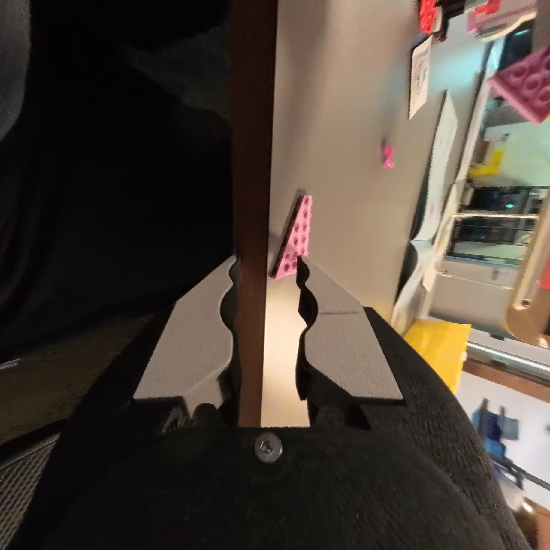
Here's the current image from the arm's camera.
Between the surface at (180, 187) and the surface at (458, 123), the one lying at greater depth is the surface at (458, 123).
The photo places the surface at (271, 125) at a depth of 12 centimeters.
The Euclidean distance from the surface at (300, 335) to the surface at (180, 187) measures 14 centimeters.
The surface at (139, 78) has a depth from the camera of 14 centimeters.
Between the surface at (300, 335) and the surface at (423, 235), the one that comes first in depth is the surface at (300, 335).
